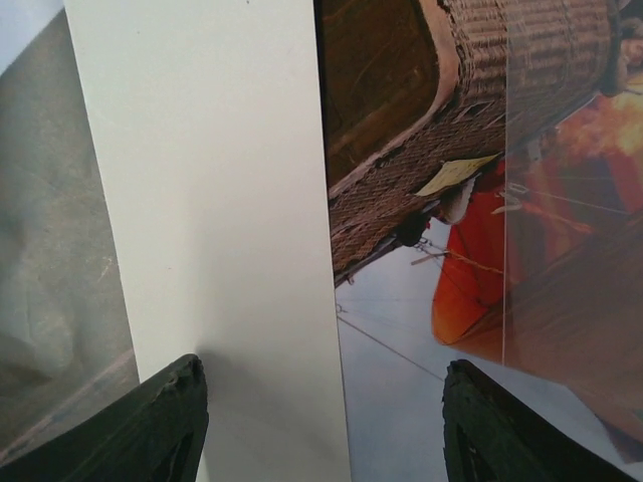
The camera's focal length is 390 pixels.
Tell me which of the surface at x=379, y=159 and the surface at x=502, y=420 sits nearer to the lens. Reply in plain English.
The surface at x=502, y=420 is nearer.
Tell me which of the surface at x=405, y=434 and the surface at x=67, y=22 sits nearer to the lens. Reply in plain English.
The surface at x=67, y=22 is nearer.
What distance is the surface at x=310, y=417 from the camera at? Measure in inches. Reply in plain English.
4.1 inches from the camera.
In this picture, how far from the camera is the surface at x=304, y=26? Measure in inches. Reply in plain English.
About 3.5 inches from the camera.
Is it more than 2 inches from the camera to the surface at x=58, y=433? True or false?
True
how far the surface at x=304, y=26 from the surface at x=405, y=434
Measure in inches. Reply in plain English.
It's about 4.2 inches.
